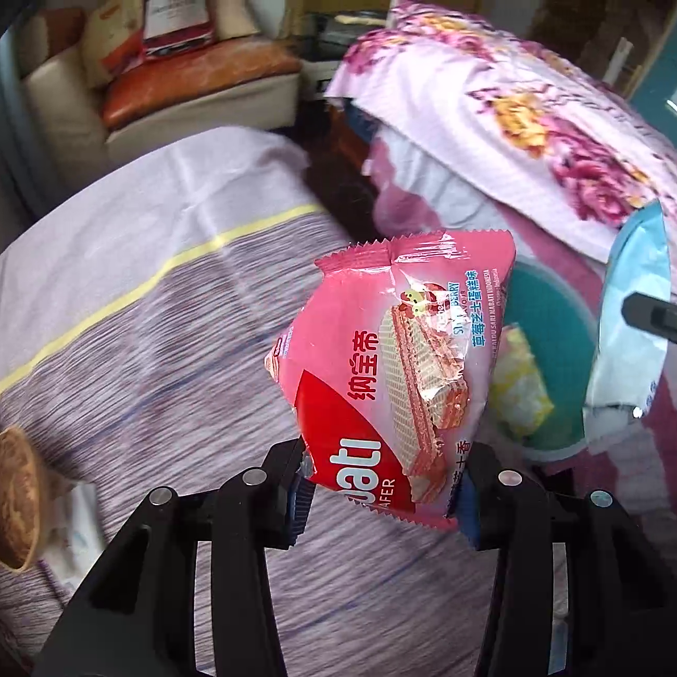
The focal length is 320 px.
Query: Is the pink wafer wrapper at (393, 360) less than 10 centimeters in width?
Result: Yes.
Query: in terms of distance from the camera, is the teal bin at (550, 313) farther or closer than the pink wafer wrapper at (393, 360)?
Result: farther
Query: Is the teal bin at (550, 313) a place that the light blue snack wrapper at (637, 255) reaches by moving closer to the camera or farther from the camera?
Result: farther
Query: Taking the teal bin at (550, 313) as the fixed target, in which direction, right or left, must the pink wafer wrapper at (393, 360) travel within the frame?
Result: right
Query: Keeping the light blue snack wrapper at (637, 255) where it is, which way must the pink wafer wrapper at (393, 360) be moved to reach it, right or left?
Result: right
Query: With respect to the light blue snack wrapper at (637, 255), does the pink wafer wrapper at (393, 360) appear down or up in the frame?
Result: down
